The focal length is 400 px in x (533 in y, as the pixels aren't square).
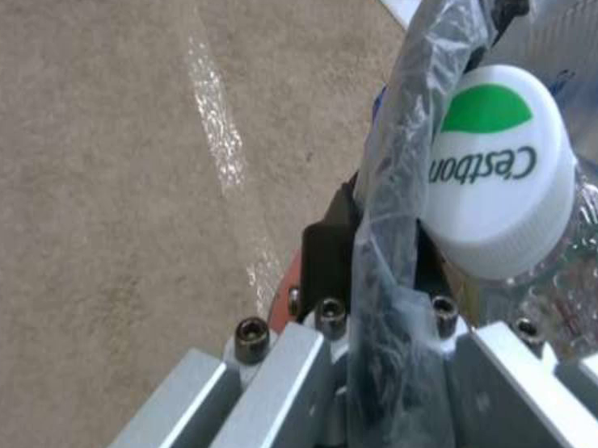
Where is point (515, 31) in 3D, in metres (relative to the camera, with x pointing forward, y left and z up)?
(0.127, -0.073, 0.049)

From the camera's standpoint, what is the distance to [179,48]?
547 millimetres

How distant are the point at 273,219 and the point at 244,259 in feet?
0.184

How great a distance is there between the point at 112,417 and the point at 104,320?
0.237 ft

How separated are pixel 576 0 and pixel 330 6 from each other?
585 millimetres

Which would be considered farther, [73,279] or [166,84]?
[166,84]

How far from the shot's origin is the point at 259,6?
2.049 ft

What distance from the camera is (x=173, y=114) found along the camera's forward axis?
0.510m

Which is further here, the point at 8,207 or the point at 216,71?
the point at 216,71

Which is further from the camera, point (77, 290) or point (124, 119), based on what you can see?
point (124, 119)

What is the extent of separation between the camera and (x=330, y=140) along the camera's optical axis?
571 millimetres

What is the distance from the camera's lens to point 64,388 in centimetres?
37.3

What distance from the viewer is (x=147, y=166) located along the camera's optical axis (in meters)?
0.475

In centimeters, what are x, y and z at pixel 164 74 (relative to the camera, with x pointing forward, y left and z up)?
(52.5, 17.6, 14.7)

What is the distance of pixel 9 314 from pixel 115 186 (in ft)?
0.447

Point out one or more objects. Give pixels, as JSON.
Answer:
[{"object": "clear plastic liner", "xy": [401, 169]}, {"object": "white cap", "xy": [494, 169]}]

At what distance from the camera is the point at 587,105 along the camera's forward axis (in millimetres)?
162

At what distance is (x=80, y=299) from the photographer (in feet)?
1.328
